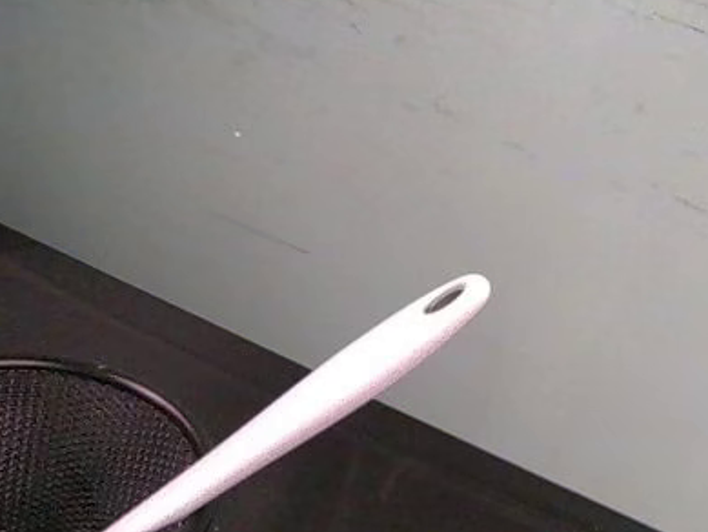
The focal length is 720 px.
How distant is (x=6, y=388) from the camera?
0.200 m

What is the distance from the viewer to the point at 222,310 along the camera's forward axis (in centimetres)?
81.8

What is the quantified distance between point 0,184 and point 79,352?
0.567m

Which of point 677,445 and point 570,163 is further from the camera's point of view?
point 677,445

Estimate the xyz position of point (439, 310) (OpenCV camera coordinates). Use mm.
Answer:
(18, 10, 155)

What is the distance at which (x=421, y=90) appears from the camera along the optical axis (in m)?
0.685

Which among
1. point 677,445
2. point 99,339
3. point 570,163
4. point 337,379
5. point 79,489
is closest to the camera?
point 337,379

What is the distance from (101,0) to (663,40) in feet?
1.779

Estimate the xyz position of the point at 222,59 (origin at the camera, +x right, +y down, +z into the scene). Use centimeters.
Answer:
(-13.1, -20.5, 73.2)

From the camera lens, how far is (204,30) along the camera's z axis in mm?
729

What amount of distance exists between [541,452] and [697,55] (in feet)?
1.344

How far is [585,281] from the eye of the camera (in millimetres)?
691

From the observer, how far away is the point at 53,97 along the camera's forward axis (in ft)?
2.631

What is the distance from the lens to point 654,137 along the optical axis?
0.639 meters

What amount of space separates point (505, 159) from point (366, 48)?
16.6cm

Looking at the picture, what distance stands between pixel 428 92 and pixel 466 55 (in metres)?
0.046

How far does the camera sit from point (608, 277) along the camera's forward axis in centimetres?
68.4

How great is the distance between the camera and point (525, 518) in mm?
374

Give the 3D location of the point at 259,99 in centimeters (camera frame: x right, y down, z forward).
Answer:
(-9.5, -16.6, 73.3)

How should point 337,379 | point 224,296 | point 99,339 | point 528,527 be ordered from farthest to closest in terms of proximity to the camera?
point 224,296 → point 99,339 → point 528,527 → point 337,379

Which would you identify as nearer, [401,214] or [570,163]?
[570,163]

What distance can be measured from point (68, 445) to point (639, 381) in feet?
2.024

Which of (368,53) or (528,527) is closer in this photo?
(528,527)
